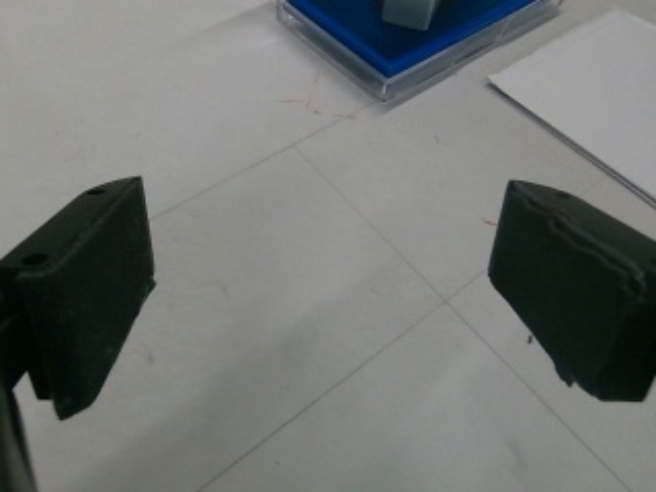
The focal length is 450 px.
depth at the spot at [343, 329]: 0.155 metres
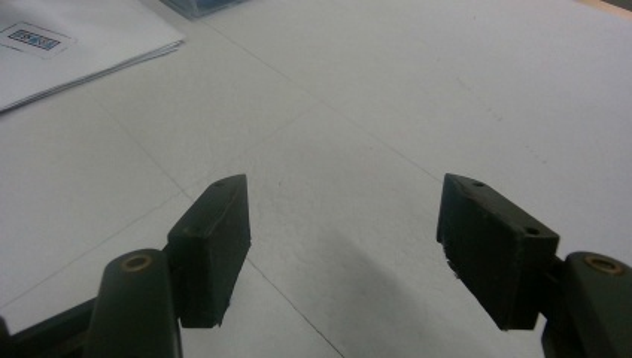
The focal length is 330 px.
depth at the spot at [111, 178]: 0.144 metres
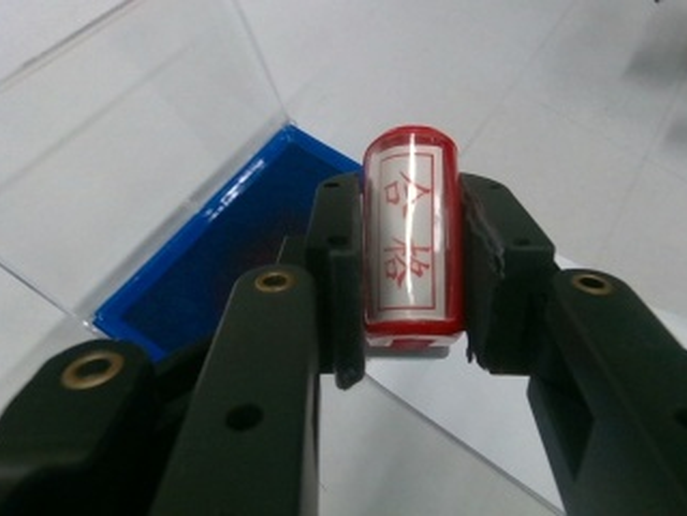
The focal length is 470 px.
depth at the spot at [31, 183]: 0.203 metres
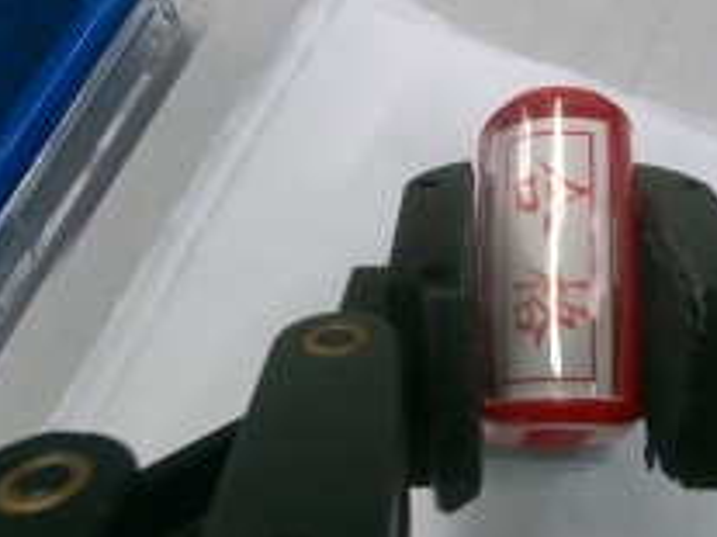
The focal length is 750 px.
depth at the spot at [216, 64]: 0.161 metres
